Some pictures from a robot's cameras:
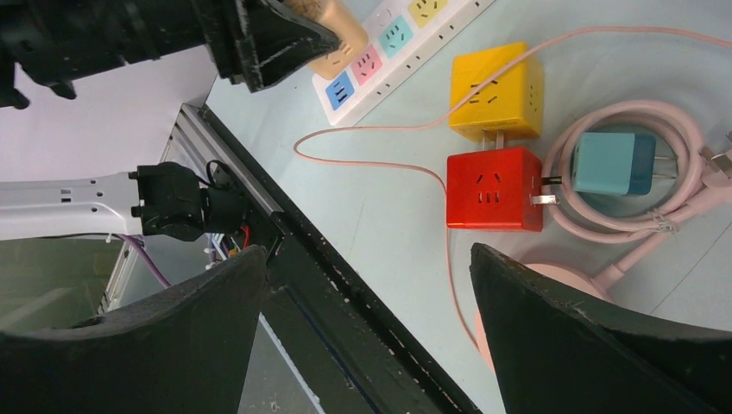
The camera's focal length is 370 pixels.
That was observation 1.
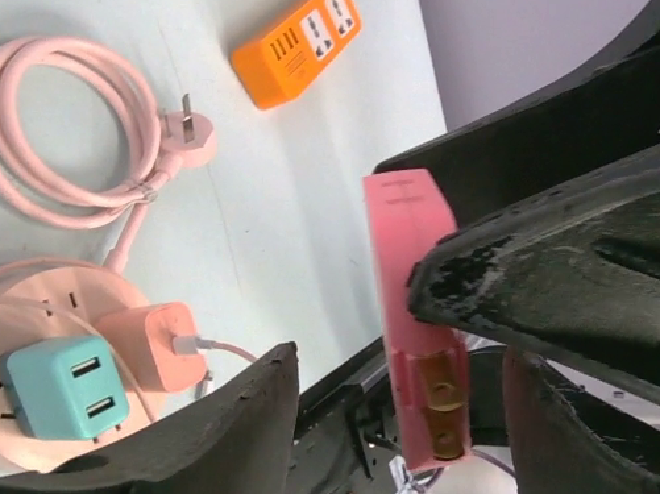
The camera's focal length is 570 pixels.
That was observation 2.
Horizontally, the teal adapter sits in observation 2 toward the left.
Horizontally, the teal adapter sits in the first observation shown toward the right.
